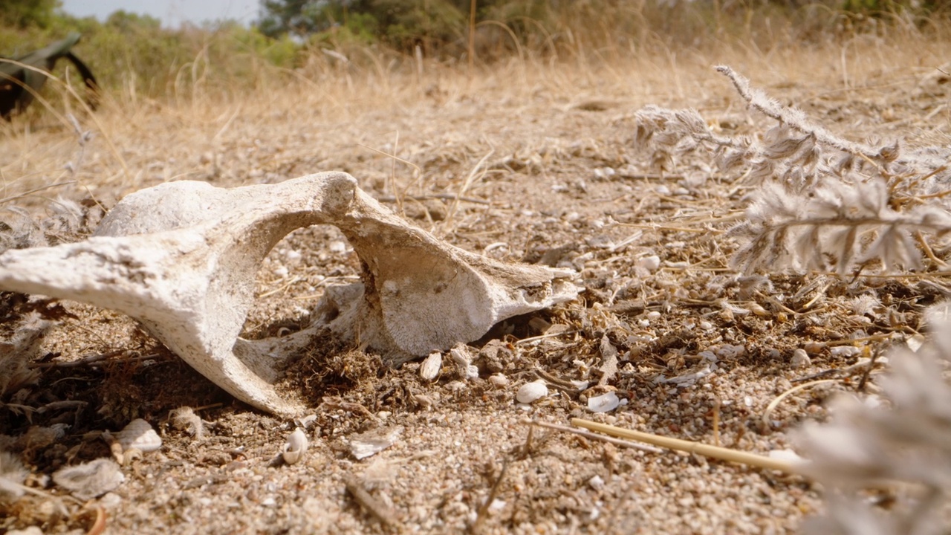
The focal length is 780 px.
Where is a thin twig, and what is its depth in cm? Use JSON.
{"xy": [692, 446], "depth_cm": 21.8}
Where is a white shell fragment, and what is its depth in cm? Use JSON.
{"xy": [91, 478], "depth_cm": 22.7}
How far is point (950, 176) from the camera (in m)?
0.277
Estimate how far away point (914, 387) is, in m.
0.151
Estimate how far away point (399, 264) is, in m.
0.297
